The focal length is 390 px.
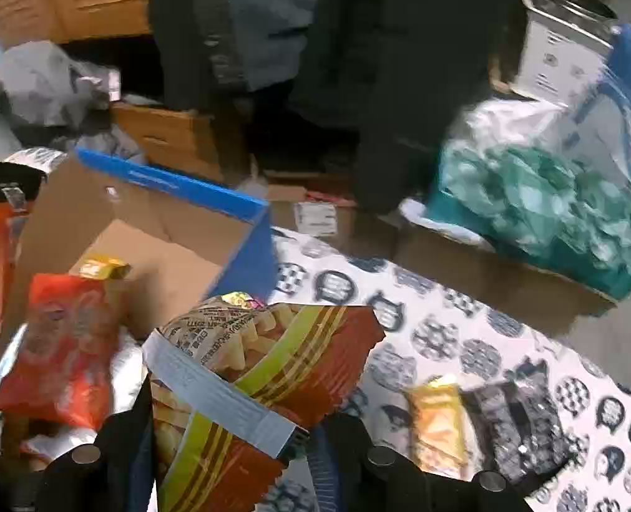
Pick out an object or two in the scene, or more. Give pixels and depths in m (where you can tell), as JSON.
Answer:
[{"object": "red snack bag", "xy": [62, 352]}, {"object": "cat-print cloth", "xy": [623, 508]}, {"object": "box", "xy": [149, 234], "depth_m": 0.390}, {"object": "grey tape band", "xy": [249, 402]}, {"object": "small yellow pack", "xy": [105, 268], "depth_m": 0.335}, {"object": "black patterned pack", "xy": [517, 421], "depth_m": 0.254}]

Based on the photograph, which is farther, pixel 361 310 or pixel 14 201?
pixel 14 201

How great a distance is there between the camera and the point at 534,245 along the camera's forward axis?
36.1 cm

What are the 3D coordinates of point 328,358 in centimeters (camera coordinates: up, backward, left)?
(-2.5, -9.4, -0.4)

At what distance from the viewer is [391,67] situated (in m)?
0.375

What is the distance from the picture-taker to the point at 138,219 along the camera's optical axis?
377 millimetres

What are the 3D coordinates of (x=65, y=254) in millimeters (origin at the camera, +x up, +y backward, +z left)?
(6, -352, 266)

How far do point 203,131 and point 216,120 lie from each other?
0.044 meters

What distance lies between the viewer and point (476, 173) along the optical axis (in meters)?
0.442

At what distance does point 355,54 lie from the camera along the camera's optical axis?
509mm

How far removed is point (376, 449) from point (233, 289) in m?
0.194

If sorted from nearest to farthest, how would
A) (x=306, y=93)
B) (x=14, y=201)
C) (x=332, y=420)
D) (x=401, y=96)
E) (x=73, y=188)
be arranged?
(x=332, y=420) → (x=14, y=201) → (x=73, y=188) → (x=401, y=96) → (x=306, y=93)

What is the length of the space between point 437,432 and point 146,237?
1.124 feet

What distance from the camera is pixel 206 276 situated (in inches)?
14.20

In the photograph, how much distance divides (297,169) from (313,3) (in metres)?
0.374

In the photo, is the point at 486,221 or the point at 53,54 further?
the point at 53,54

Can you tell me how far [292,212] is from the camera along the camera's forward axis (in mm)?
719

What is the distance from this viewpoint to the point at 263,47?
50.8 centimetres
